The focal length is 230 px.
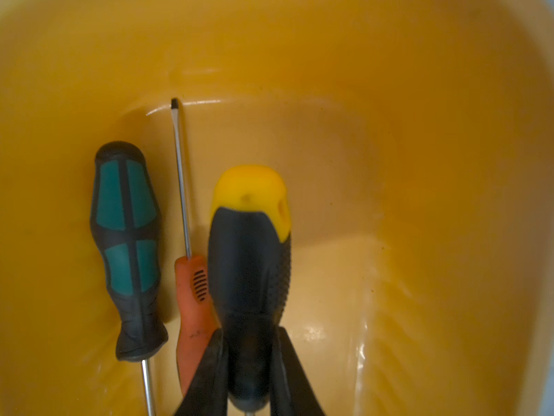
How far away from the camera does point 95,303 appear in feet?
0.34

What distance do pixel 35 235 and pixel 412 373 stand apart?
162 millimetres

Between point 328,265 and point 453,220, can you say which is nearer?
point 453,220

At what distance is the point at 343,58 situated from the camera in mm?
87

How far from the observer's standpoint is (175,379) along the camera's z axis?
13.5 centimetres

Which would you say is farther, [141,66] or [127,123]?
[127,123]

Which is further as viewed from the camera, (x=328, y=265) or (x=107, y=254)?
(x=328, y=265)

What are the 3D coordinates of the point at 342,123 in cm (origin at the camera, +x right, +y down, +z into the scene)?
(3.0, -3.7, 11.4)

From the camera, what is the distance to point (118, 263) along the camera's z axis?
0.313 feet

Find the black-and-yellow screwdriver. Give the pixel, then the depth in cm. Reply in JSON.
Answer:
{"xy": [249, 252], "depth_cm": 6.3}

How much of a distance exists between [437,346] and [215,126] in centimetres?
12.5

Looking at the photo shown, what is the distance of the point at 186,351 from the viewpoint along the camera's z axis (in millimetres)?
108

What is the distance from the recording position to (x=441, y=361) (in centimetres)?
9.2

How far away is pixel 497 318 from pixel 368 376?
0.09 metres

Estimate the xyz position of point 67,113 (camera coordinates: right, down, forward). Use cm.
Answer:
(-8.1, -3.4, 8.0)

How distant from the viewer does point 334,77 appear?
0.10 meters

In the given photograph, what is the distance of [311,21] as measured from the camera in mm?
70

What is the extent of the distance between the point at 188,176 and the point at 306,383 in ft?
0.31
